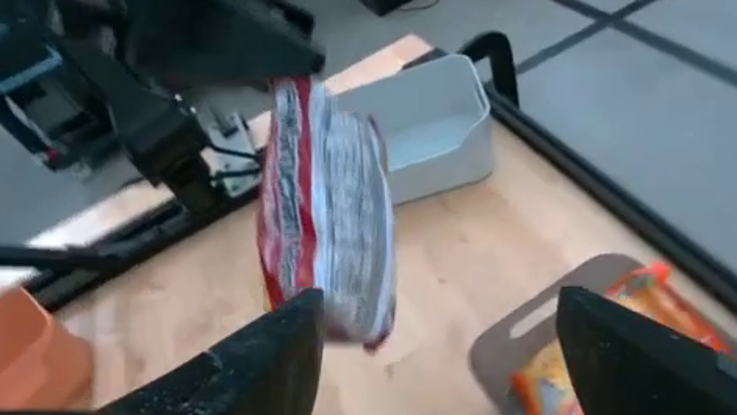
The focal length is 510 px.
ok so the orange packet located at (554,404) and the surface at (560,0), which one is further away from the camera in this shot
Answer in JSON.
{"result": "surface at (560,0)"}
How far does the camera sit from the surface at (398,221)? Give it in m. Answer in JSON.
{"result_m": 0.552}
Estimate the camera's range to the surface at (58,384). Give it in m. Answer in JSON.
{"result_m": 0.513}
Please report the distance between the lens and the surface at (468,381). Give it in m. Answer in JSON.
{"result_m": 0.405}
The surface at (598,324) or the surface at (406,18), which one's closer? Answer in JSON.
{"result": "surface at (598,324)"}
From the camera, how far is the surface at (2,329)? Give it in m. Answer in JSON.
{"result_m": 0.571}
how far is it the surface at (2,329) to the orange packet located at (554,404)
Give it in m. Answer in JSON.
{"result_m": 0.585}
